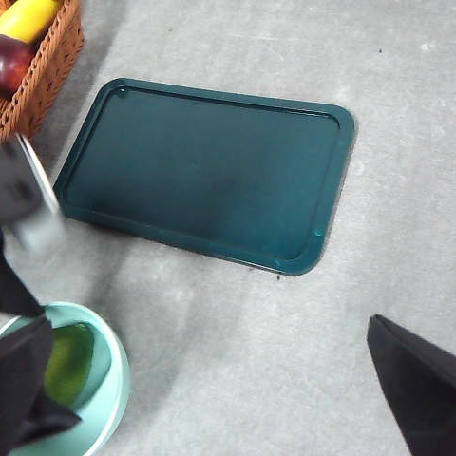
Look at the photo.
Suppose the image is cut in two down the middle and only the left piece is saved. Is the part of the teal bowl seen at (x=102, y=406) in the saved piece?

Yes

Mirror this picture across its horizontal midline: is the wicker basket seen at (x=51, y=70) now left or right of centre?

Left

